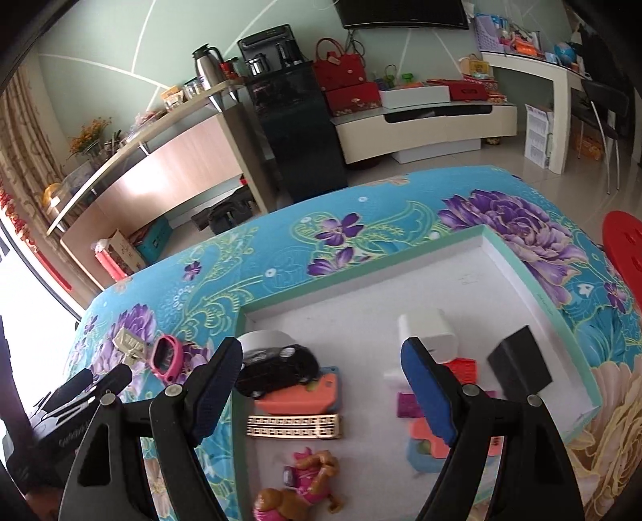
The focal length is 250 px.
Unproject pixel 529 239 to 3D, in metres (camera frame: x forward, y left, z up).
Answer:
(0.216, -0.255, 0.044)

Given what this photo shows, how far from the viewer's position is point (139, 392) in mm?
237

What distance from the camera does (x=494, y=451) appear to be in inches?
3.91

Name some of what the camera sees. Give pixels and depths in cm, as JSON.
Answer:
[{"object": "glossy black toy car", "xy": [277, 368], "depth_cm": 17.2}, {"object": "tray", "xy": [361, 288], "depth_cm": 25.2}, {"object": "translucent purple lighter", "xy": [407, 404], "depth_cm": 15.5}, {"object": "red ribbed bottle", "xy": [463, 368], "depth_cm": 14.9}, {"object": "white cylindrical roll", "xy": [261, 340], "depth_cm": 19.5}, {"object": "orange rounded slab", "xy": [299, 394], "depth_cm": 17.5}]

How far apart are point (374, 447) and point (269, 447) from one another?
87 mm

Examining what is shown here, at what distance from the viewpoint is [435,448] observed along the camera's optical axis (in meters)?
0.12

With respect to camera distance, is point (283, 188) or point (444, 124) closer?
point (444, 124)

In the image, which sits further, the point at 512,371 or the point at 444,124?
the point at 444,124

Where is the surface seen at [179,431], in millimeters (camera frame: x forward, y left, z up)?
(51, 40, -44)

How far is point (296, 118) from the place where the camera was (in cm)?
96.0

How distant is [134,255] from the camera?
1.22 metres

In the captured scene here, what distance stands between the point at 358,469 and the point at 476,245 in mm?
249

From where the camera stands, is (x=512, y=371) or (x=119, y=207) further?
(x=119, y=207)

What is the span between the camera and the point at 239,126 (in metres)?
0.89

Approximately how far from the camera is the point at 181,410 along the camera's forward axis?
0.06 m

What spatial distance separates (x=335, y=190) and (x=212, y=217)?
63.9 cm

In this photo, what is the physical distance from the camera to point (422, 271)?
0.24 metres

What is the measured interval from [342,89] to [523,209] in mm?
1203
